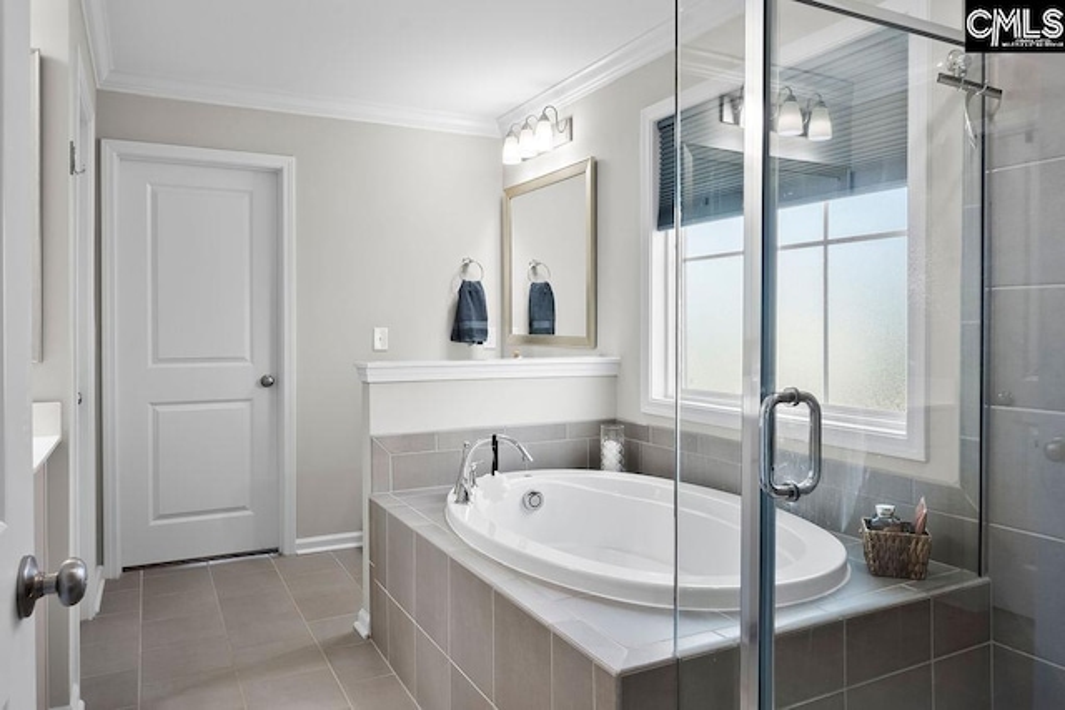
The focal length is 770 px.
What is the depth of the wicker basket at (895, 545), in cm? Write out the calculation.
Edge pixels: (862, 548), (930, 548)
Physical size ≈ 11.2 cm
Size in the image = 930 - 862 = 68 px
Distance from the camera = focal length * physical size / size in the image = 770 * 11.2 / 68 = 126.8 cm
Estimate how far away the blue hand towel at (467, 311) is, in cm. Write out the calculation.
Edge pixels: (477, 280), (468, 344)
Physical size ≈ 35.3 cm
Size in the image = sqrt((477 - 468)^2 + (344 - 280)^2) = 65 px
Distance from the camera = focal length * physical size / size in the image = 770 * 35.3 / 65 = 418.2 cm
